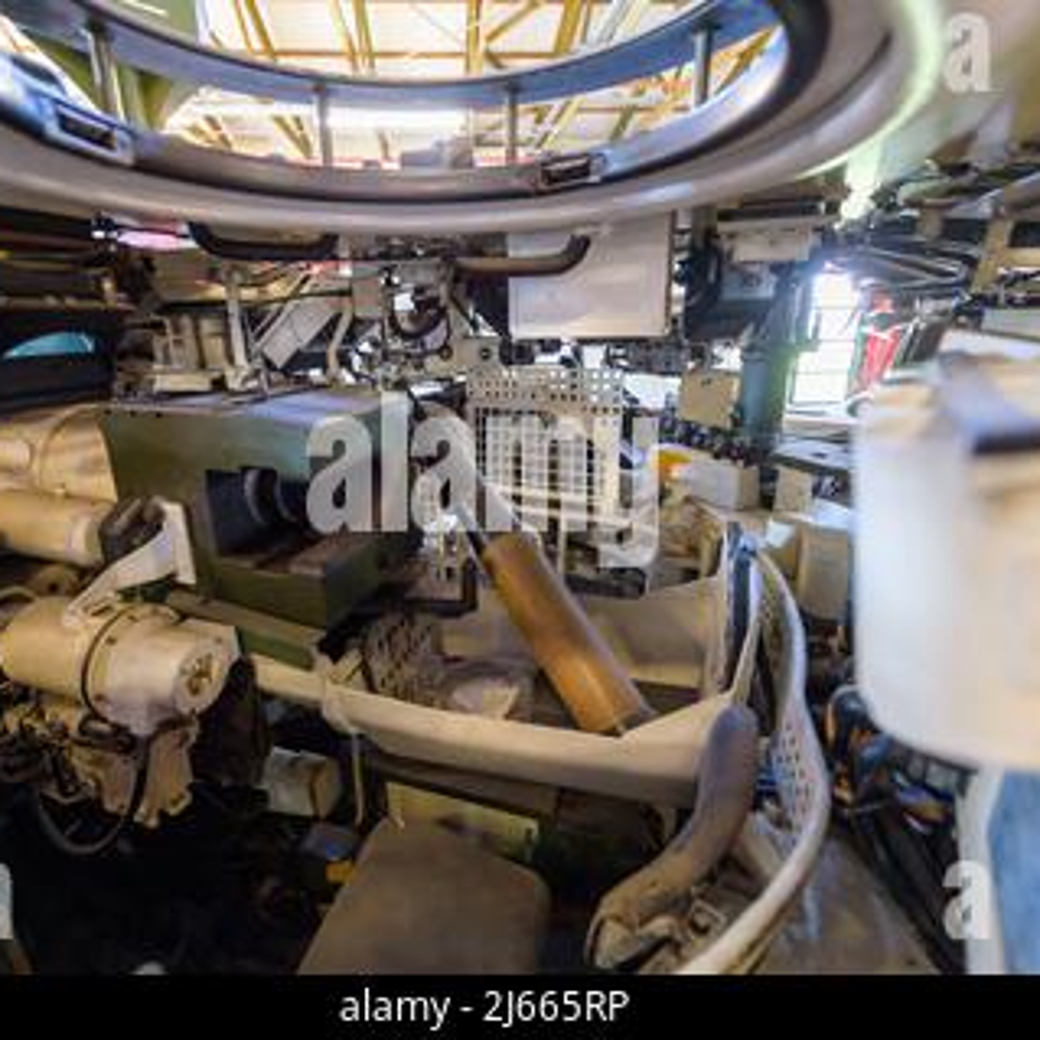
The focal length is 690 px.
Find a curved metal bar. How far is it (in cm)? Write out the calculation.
Pixel: (262, 249)
Edge pixels: (190, 239), (334, 252)
Span in pixels = sqrt((334 - 190)**2 + (252 - 239)**2) = 145 px
Real span ~ 25.0 cm
Depth = focal length * real span / span in pixels = 690 * 25.0 / 145 = 119.0 cm
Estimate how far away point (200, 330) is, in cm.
141.0
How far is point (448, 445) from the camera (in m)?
1.278
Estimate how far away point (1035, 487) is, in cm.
43.1
